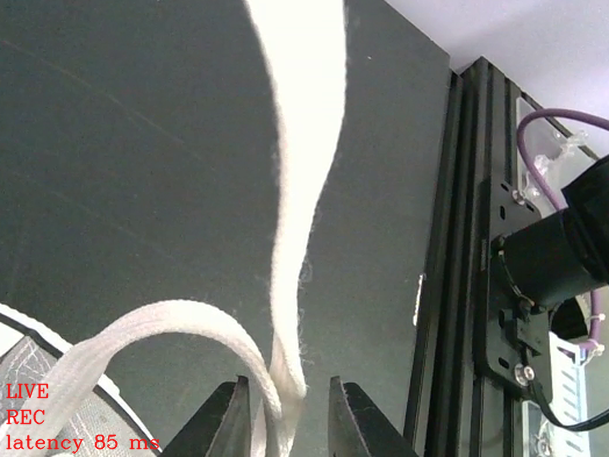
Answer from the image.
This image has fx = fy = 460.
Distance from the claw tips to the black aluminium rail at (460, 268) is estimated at 28.6 centimeters.
